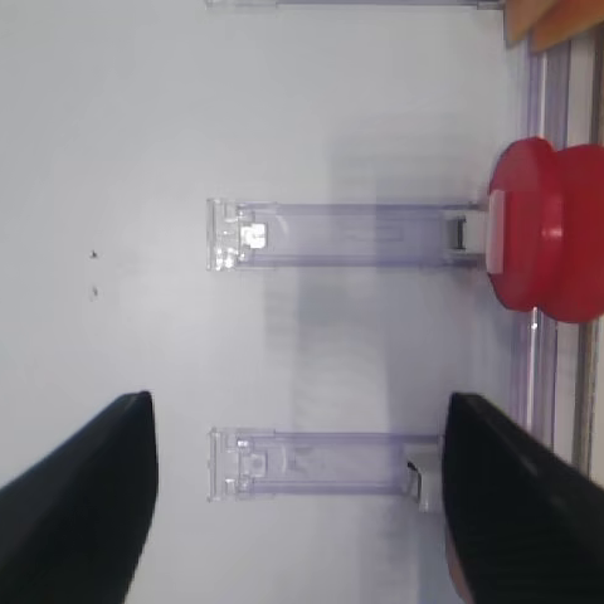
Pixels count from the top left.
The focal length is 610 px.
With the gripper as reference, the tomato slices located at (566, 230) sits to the right.
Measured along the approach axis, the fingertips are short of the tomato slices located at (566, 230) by 145 mm.
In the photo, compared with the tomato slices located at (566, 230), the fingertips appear lower.
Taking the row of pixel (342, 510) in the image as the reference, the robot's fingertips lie above it.
